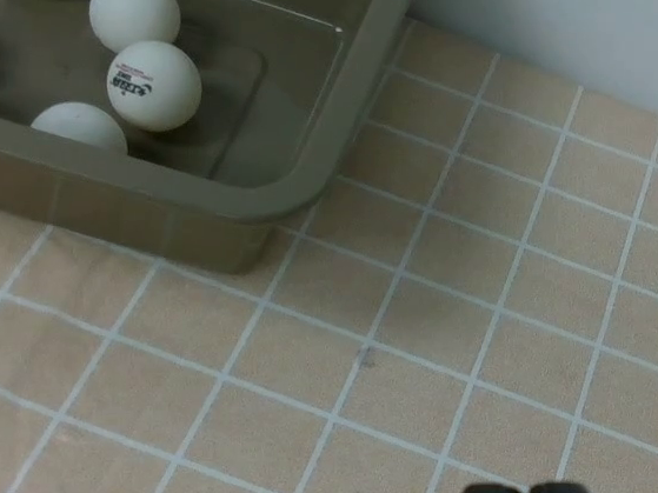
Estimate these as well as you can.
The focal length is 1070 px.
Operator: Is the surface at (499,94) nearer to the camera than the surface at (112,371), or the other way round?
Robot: surface at (112,371)
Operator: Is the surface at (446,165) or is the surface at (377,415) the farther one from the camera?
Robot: surface at (446,165)
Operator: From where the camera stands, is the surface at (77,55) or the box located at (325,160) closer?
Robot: box located at (325,160)
